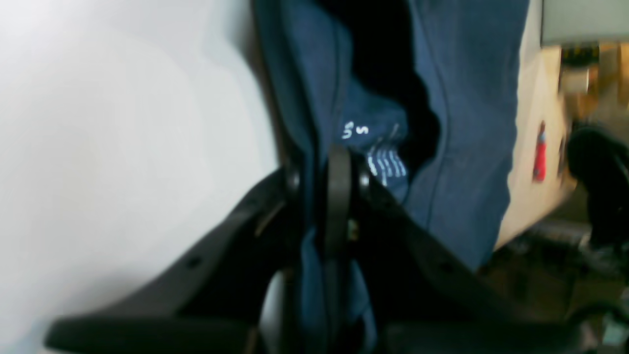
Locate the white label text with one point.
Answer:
(383, 160)

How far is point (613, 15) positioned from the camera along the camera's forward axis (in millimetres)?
391

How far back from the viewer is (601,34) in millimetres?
403
